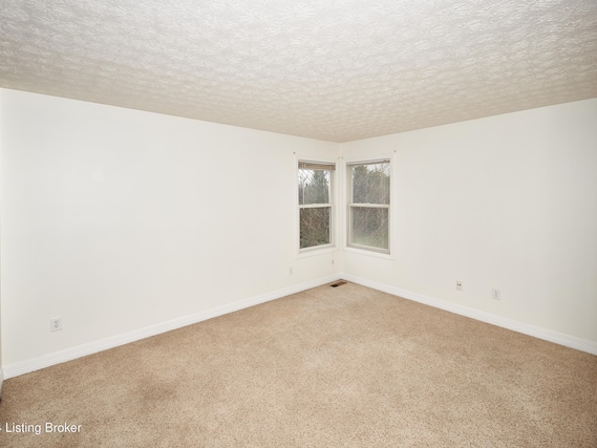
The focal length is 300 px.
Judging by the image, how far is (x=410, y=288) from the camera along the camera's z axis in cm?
439

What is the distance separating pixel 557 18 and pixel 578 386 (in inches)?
102

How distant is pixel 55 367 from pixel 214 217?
207 cm

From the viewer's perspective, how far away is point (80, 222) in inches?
114

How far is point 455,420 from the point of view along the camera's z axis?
2031mm

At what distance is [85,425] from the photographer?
2.02 metres

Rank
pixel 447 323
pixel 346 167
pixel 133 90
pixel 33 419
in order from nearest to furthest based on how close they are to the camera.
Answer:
1. pixel 33 419
2. pixel 133 90
3. pixel 447 323
4. pixel 346 167

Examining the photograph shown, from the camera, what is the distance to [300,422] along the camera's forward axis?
6.64ft

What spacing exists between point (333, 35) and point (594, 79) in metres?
2.19

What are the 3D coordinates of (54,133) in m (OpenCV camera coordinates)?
(-2.20, -0.81, 2.73)

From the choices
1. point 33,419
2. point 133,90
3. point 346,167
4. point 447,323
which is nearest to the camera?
point 33,419

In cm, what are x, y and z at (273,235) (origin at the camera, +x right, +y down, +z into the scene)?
(-37, 17, 446)

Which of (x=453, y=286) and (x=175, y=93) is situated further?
(x=453, y=286)

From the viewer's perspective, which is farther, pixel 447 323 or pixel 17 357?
pixel 447 323

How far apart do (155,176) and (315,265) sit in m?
2.81

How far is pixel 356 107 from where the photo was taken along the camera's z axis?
3.09m

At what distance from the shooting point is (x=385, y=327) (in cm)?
345

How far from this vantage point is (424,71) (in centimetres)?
222

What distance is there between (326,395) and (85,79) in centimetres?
303

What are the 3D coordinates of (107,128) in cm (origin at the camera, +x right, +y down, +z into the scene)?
(-188, -94, 299)

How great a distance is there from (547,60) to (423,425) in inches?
101

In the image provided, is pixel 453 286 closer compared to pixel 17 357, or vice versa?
pixel 17 357

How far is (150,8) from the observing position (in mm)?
1449
